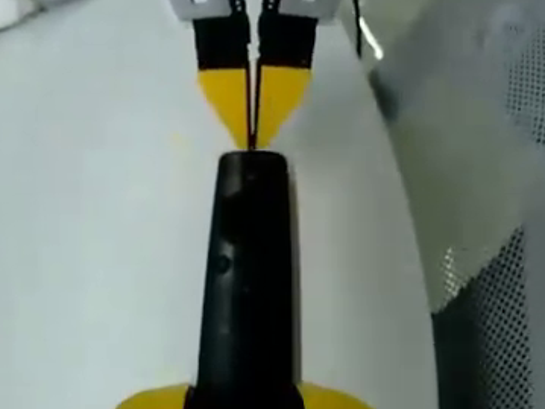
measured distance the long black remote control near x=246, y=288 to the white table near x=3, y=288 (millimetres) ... 145
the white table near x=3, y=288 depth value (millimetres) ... 134
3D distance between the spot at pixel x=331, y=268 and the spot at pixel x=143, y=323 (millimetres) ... 93
